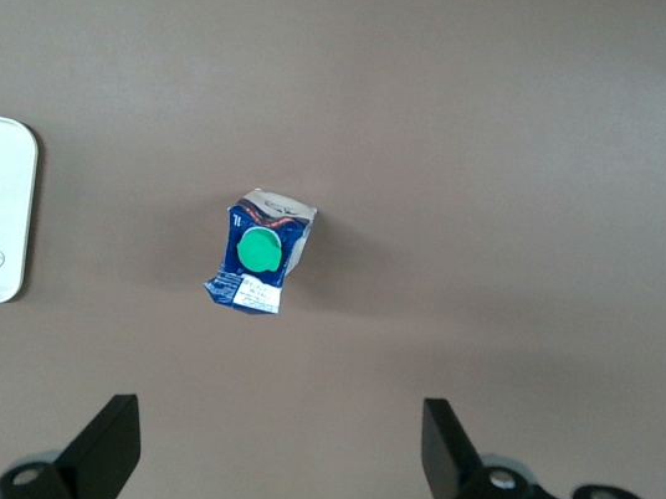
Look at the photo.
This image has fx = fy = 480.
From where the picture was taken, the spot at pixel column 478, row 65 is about 52.8 cm away.
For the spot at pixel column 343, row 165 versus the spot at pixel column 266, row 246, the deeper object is the spot at pixel column 343, row 165.
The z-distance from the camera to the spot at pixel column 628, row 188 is 55.2 cm.
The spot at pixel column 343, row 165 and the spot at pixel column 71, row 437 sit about 48.6 cm from each other.
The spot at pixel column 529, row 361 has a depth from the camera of 58.8 cm.
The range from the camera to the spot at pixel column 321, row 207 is 55.5 cm.
